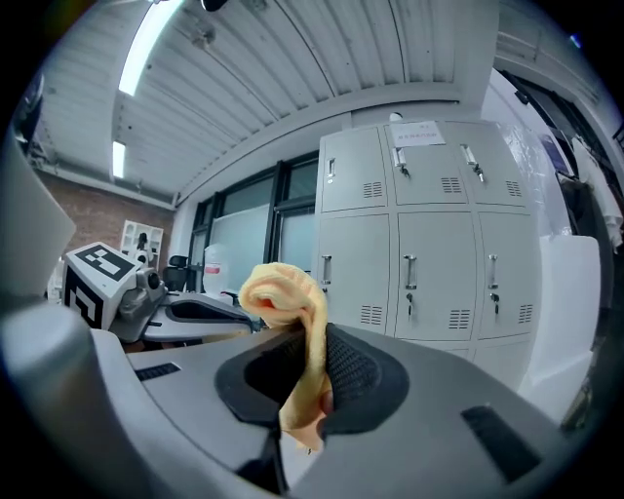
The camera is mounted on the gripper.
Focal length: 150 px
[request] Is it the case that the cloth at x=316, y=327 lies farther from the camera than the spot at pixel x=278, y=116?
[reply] No.
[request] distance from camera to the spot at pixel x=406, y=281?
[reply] 0.44 meters.
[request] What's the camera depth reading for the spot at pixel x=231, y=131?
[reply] 1.55 meters.
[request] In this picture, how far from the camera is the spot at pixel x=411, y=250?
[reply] 0.44 meters.
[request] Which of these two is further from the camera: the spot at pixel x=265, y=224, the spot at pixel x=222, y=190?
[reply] The spot at pixel x=222, y=190.
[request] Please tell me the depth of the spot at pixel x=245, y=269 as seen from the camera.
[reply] 1.98 meters.
